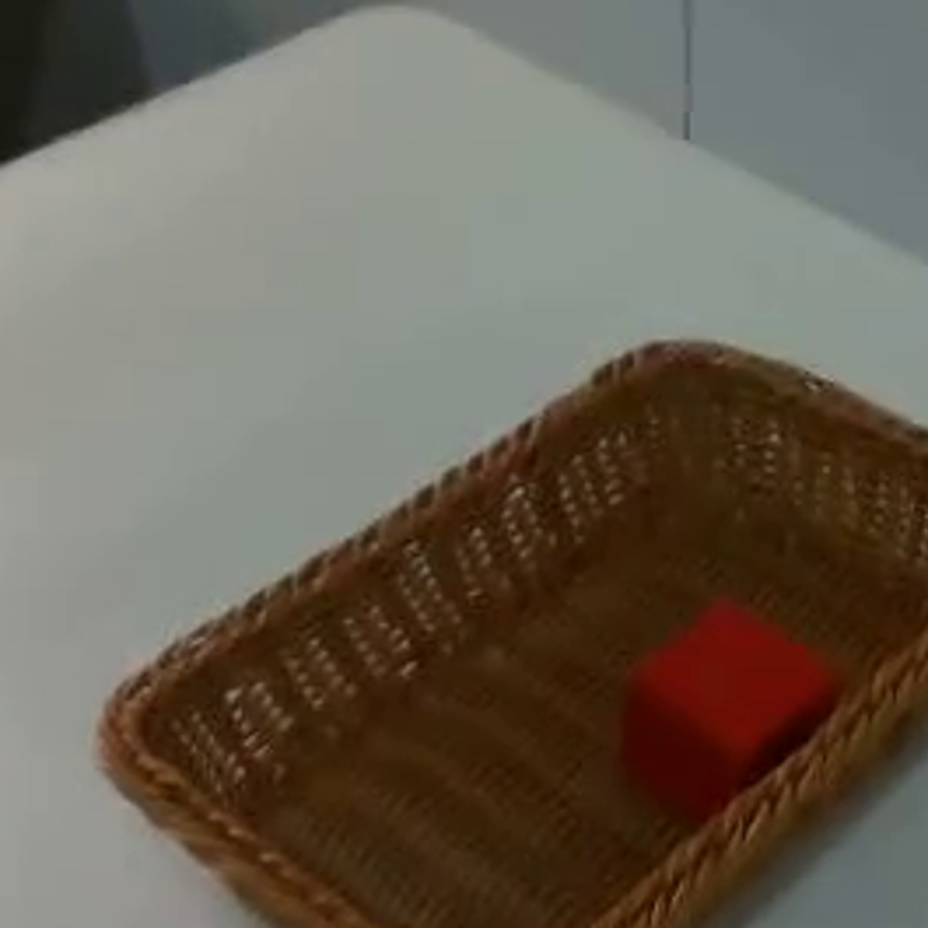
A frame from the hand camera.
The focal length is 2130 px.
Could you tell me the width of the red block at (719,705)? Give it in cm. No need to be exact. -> A grasp on the red block at (719,705) requires a jaw opening of about 7cm.
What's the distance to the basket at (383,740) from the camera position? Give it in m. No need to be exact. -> Seen from the camera, the basket at (383,740) lies at a depth of 0.71m.
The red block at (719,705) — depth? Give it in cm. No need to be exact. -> The z-distance from the camera to the red block at (719,705) is 64cm.
